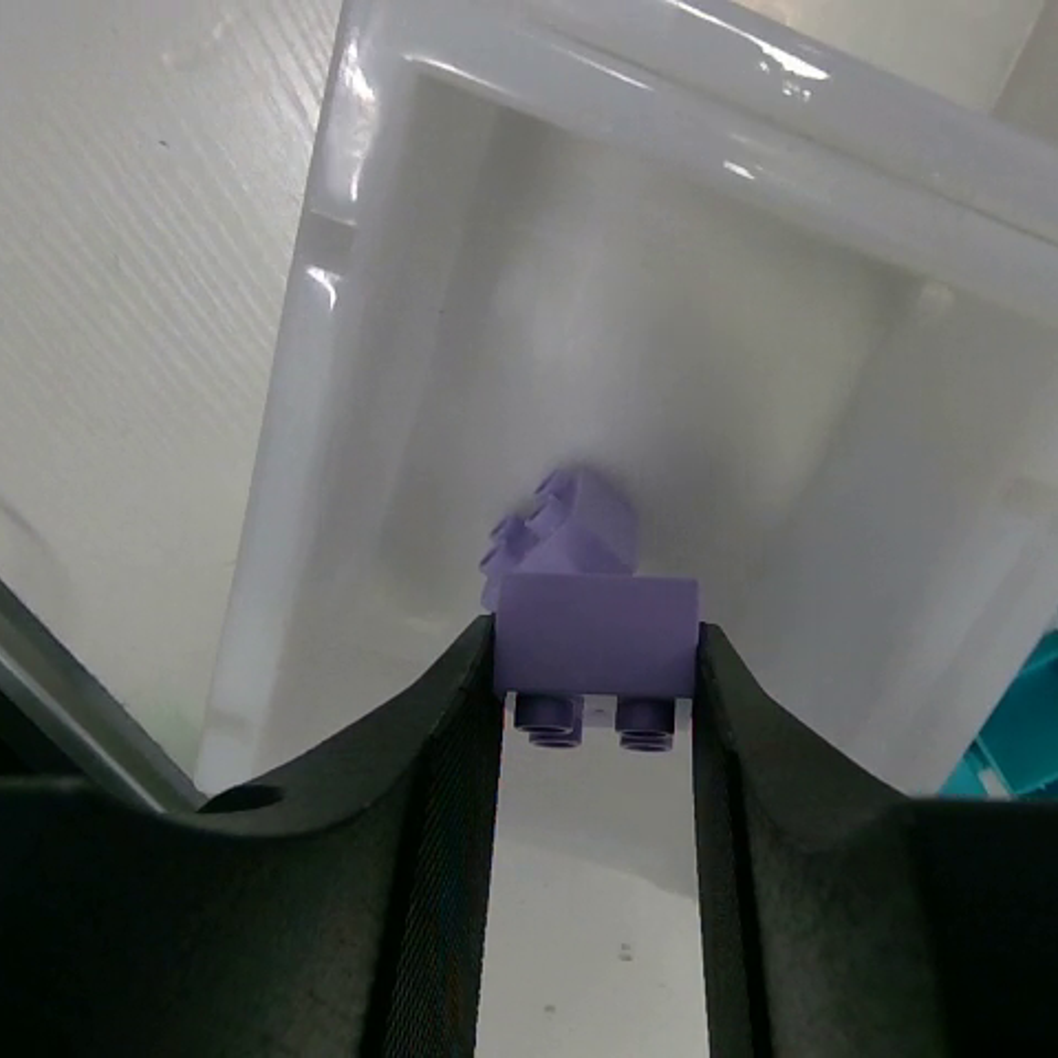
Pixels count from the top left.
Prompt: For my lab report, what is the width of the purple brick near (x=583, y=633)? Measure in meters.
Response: 0.018 meters.

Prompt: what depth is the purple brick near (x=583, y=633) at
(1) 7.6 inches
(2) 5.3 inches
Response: (2) 5.3 inches

